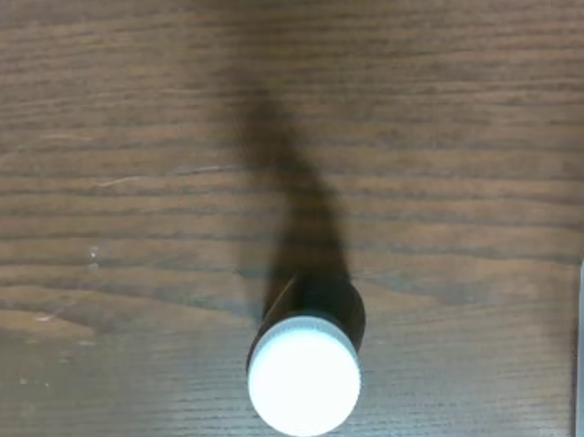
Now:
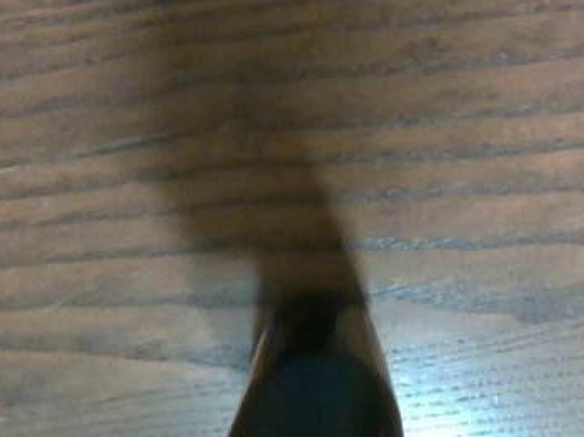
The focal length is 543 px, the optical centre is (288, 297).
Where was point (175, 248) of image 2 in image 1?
[231, 236]
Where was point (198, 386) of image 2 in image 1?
[232, 329]
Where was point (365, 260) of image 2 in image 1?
[348, 254]
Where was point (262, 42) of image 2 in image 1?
[298, 121]
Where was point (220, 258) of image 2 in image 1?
[258, 245]
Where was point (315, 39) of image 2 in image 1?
[329, 123]
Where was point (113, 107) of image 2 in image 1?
[206, 148]
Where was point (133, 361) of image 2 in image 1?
[192, 308]
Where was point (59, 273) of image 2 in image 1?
[153, 245]
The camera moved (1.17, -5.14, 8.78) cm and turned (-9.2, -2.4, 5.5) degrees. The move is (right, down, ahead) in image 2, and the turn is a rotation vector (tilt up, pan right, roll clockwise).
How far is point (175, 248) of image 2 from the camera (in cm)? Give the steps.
Match in image 1: (231, 236)
Lens distortion: small
Without the rotation = (231, 236) rotated by (9.2, 2.4, -5.5) degrees = (243, 151)
Parallax in y = 151 − 248 = -97 px
Pixels from centre = 151 − 297 = -146 px
Depth = (focal length × move down − pixels from centre × move ahead) / parallax = (543 × (-5.14) − (-146) × 8.78) / (-97) = (-2791.02 − (-1281.88)) / (-97) = -1509.14 / (-97) = 15.6 cm
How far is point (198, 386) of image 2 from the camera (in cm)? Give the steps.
Match in image 1: (232, 329)
Lens distortion: small
Without the rotation = (232, 329) rotated by (9.2, 2.4, -5.5) degrees = (254, 246)
Parallax in y = 246 − 386 = -140 px
Pixels from centre = 246 − 297 = -51 px
Depth = (focal length × move down − pixels from centre × move ahead) / parallax = (543 × (-5.14) − (-51) × 8.78) / (-140) = (-2791.02 − (-447.78)) / (-140) = -2343.24 / (-140) = 16.7 cm
